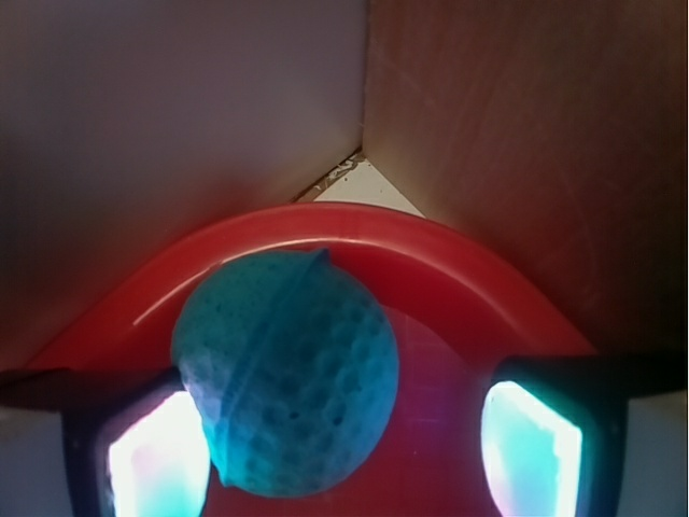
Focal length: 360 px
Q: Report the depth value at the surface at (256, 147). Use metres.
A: It's 0.069 metres away.
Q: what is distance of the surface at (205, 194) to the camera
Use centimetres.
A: That's 7.0 centimetres.
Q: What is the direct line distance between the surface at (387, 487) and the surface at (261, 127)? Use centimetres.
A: 7.8 centimetres
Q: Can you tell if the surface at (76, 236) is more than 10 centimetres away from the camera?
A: No.
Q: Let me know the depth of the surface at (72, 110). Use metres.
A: About 0.041 metres from the camera.
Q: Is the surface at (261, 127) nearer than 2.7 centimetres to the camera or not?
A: No.
